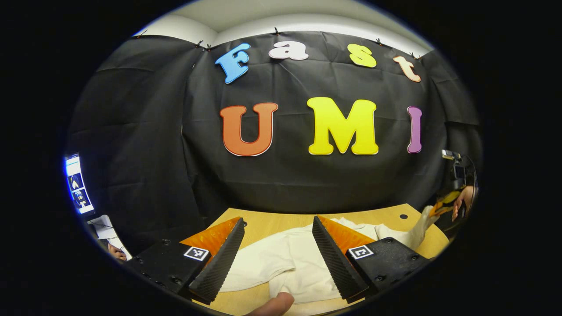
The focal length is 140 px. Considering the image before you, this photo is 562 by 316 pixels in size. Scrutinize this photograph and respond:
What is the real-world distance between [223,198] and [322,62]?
101.3cm

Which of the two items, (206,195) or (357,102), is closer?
(357,102)

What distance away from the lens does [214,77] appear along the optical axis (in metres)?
0.641

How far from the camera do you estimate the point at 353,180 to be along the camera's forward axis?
1.881ft

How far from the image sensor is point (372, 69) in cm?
48.7

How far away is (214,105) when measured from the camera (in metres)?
0.658

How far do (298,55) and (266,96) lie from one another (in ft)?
1.094

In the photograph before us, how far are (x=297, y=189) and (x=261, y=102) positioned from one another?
1.637 ft

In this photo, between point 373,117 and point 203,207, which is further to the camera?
point 203,207

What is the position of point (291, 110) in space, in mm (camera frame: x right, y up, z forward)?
(52, 253, 588)

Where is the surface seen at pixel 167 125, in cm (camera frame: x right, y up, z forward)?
(-63.3, 22.1, 57.6)

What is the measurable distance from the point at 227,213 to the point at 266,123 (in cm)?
55.0

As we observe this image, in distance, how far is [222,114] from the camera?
2.162ft

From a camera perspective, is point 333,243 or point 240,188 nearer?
point 333,243

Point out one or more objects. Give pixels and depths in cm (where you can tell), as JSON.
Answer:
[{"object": "cream long-sleeved garment", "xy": [281, 259], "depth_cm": 32.1}, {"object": "lit monitor", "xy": [78, 184]}, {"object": "wooden table", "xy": [281, 221], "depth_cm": 57.9}]

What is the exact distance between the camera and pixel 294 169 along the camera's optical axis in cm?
61.7

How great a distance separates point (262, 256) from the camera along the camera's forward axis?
1.101 ft

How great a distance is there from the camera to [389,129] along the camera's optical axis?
0.506 meters
